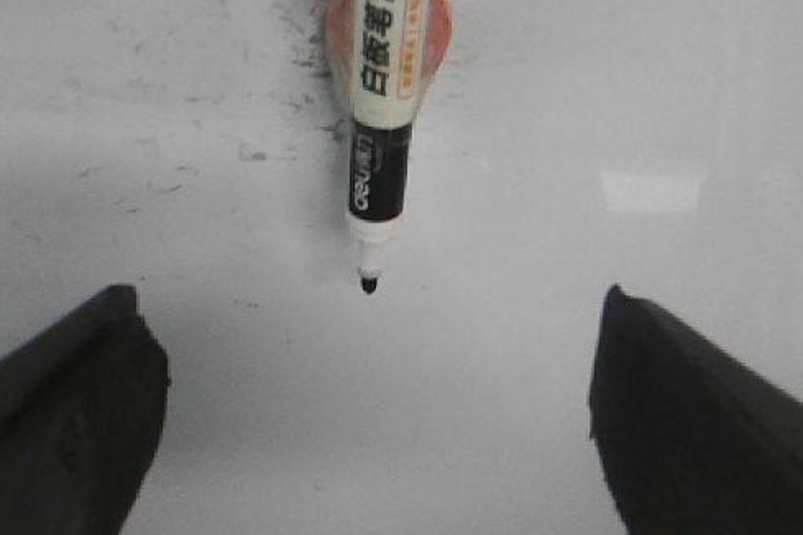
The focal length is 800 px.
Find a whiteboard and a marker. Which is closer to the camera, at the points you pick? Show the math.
Whiteboard: at (665, 114), depth: about 21.2 cm
Marker: at (391, 2), depth: about 16.6 cm
Compare the depths: 16.6 < 21.2
Answer: marker
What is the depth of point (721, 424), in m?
0.084
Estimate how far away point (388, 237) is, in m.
0.204
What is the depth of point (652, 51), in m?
0.201
